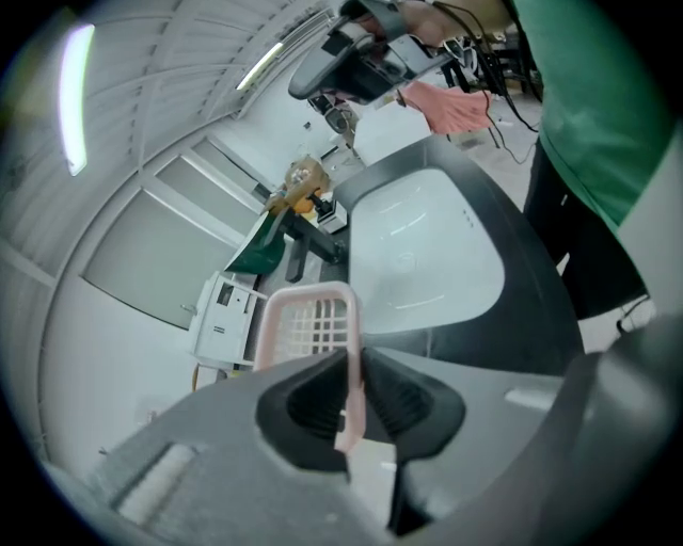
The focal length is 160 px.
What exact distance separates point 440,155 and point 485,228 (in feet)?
1.01

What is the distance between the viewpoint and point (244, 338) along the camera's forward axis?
6.012ft

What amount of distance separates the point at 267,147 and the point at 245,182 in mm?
1639

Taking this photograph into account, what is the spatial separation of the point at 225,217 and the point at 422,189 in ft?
11.29

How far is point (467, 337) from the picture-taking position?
206mm

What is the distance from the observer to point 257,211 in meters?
3.19

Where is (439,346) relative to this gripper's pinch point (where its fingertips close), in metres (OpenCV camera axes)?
(0.136, 0.068, 0.116)

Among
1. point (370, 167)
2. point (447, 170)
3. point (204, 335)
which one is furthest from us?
point (204, 335)

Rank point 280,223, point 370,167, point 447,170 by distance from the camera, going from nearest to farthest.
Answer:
1. point 280,223
2. point 447,170
3. point 370,167

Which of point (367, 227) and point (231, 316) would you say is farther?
point (231, 316)

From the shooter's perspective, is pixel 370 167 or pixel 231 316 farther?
pixel 231 316

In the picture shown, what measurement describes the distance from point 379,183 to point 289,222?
0.34m

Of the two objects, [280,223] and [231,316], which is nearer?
[280,223]

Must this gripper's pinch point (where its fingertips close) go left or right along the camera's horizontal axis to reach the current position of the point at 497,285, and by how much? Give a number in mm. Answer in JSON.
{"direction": "right", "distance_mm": 235}

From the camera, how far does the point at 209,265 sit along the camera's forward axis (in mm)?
2173

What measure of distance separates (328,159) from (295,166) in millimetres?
2079

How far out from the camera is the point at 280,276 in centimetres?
233.1

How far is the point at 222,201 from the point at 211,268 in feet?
4.57

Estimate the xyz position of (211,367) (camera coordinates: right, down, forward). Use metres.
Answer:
(-1.641, 1.164, 1.424)

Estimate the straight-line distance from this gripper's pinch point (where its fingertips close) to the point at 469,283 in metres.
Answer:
0.25

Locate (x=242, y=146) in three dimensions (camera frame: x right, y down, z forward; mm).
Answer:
(-2657, -3118, 3035)

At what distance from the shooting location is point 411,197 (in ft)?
1.35

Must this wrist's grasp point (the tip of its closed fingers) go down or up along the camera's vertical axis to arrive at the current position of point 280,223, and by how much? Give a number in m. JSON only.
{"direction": "up", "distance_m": 0.149}

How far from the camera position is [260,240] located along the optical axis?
7.489 ft

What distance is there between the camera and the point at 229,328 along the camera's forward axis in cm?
170.1

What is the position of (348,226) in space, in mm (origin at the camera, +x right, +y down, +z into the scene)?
(-1, -136, 489)

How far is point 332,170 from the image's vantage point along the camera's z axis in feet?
10.98
